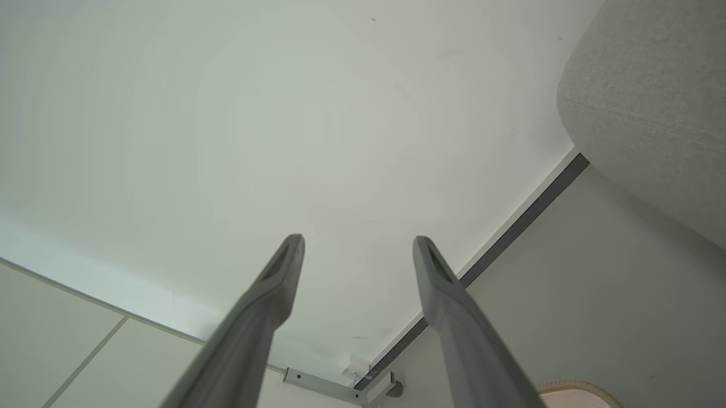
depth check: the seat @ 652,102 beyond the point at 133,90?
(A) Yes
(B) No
B
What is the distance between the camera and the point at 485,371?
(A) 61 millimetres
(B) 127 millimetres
A
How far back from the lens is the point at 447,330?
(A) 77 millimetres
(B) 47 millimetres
A
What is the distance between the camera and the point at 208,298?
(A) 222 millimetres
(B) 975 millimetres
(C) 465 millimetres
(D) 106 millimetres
B
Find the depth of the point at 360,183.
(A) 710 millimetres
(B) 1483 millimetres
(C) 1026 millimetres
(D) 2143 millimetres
A
